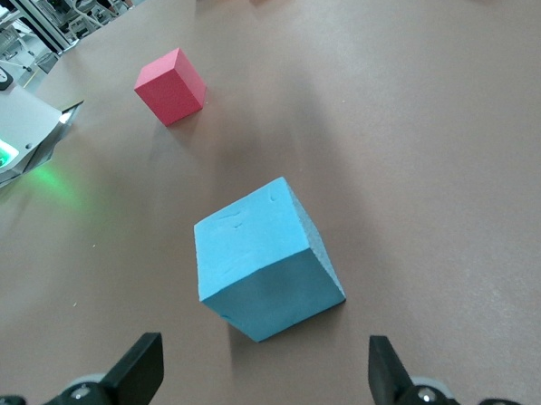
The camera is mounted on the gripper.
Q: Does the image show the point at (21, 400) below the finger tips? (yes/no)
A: yes
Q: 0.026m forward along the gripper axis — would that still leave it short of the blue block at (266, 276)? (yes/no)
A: no
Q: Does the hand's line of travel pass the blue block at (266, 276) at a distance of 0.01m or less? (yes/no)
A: no
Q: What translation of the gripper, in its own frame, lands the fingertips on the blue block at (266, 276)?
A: 0.002m to the left, 0.027m up, 0.015m forward
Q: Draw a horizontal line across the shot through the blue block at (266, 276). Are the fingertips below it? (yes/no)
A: yes
